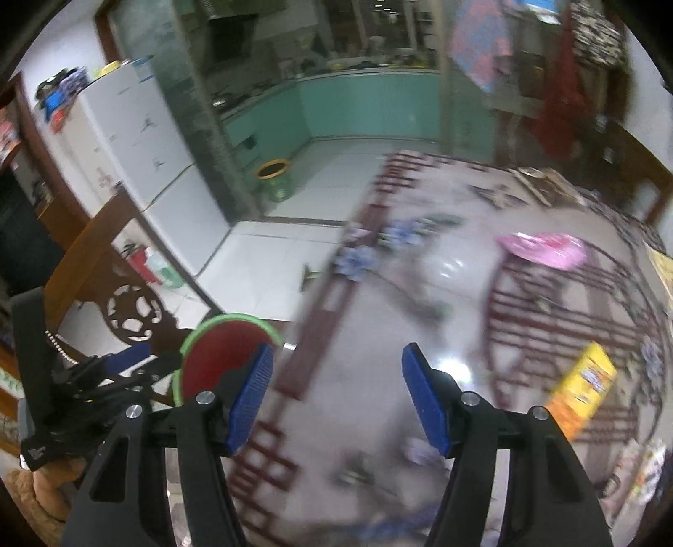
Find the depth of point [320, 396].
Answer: 27.7 cm or so.
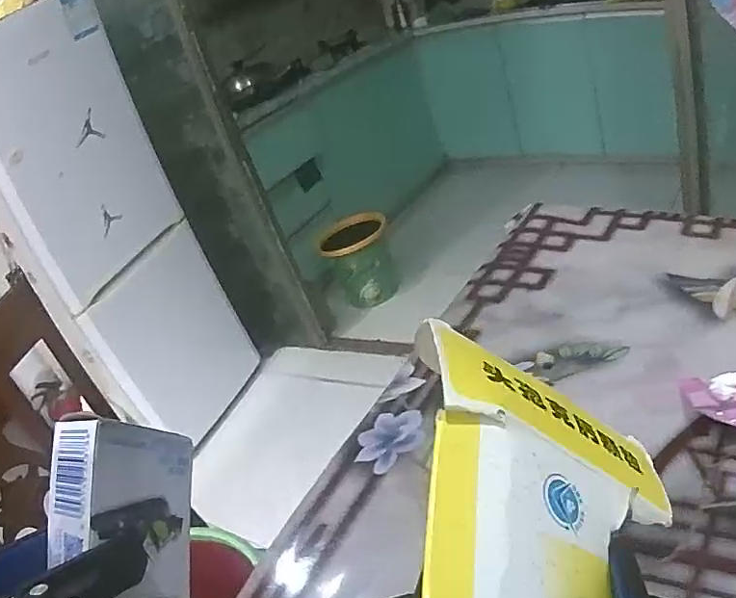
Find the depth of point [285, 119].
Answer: 210.1 cm or so.
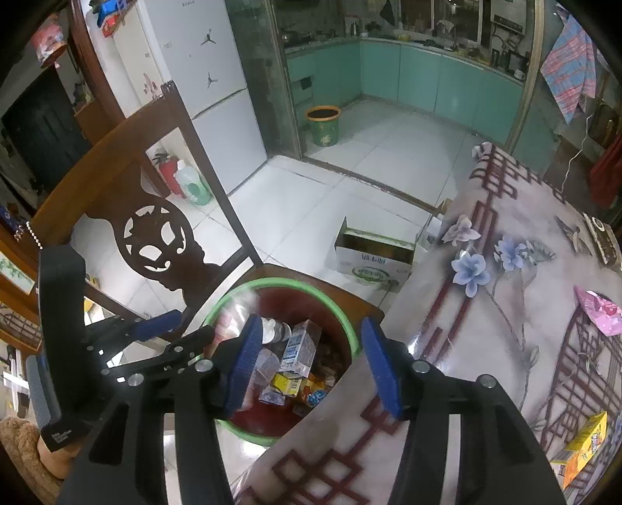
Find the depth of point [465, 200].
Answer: 32.2 cm or so.
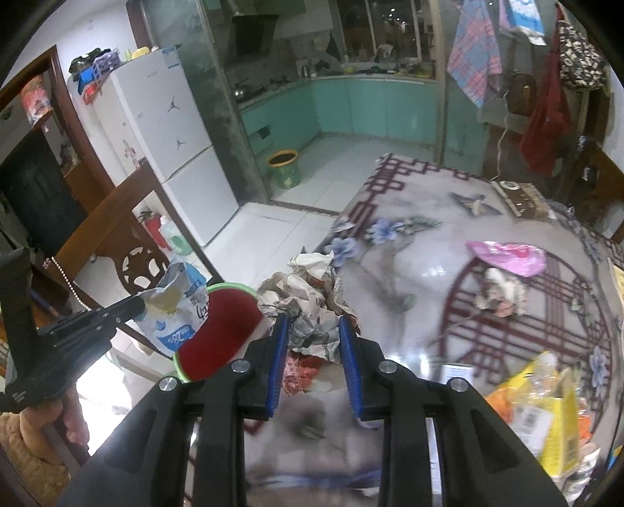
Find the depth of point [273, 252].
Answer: 151.3 cm or so.
